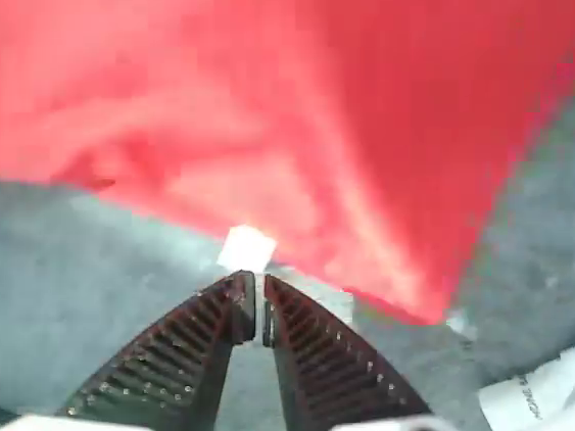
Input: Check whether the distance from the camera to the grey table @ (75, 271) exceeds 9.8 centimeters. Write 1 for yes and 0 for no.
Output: 1
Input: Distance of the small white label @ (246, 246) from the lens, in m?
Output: 0.199 meters.
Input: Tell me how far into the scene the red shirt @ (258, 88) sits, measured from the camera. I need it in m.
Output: 0.164 meters.
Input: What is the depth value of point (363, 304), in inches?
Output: 8.4 inches.
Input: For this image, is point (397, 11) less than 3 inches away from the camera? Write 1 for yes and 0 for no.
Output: 0
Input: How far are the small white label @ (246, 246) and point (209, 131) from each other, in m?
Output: 0.053 meters.
